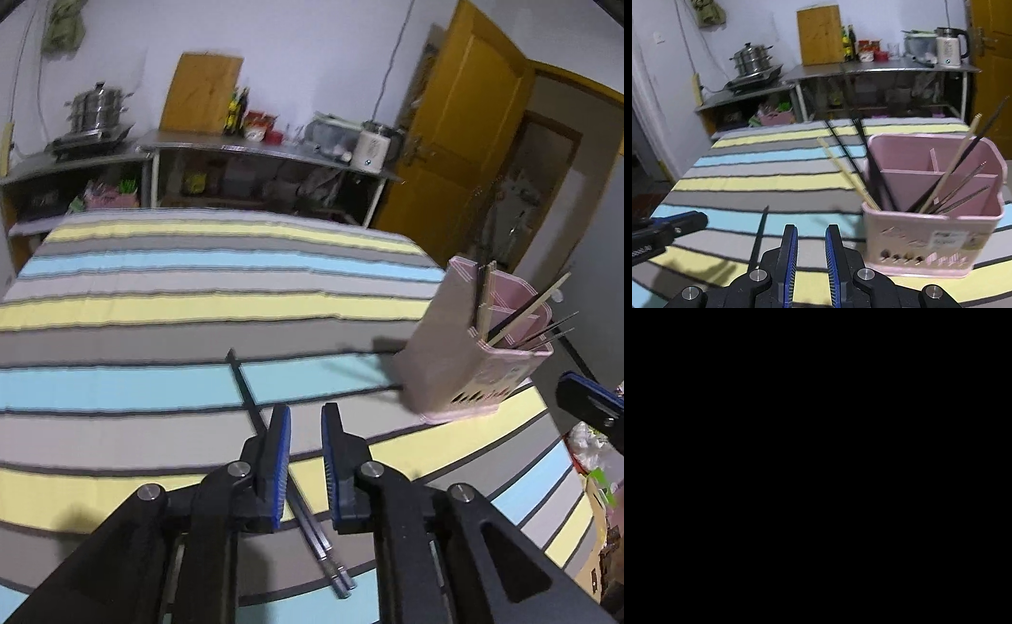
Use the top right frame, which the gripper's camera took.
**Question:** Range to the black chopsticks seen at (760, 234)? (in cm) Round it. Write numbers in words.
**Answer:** Thirty-three centimetres.

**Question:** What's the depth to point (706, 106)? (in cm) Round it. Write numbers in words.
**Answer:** One hundred thirty-five centimetres.

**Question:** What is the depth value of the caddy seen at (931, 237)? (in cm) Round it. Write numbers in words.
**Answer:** Nineteen centimetres.

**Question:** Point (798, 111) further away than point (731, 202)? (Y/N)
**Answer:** Y.

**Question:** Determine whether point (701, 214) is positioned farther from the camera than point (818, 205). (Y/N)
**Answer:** N.

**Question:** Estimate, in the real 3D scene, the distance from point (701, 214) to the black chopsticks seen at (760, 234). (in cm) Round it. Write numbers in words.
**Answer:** Fifteen centimetres.

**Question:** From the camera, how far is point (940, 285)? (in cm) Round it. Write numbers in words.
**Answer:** Twenty-one centimetres.

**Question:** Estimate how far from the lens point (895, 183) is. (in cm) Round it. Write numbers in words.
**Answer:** Twenty-two centimetres.

